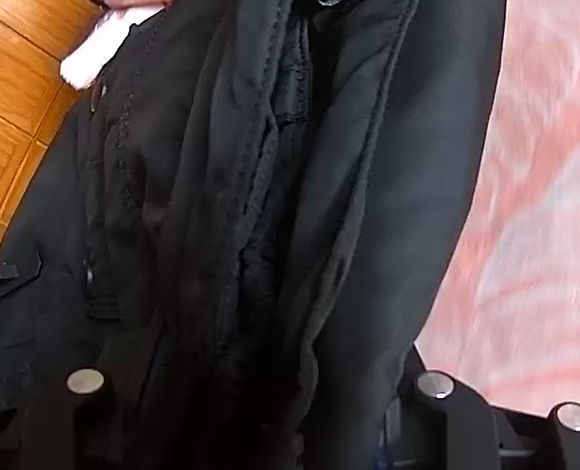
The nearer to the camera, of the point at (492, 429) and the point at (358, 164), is the point at (492, 429).
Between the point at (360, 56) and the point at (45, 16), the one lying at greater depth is the point at (45, 16).
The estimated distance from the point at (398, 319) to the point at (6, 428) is 79 mm.
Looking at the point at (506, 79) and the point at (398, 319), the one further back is the point at (506, 79).
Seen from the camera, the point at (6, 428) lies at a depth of 73 mm.
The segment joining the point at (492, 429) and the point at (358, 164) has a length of 56 mm.
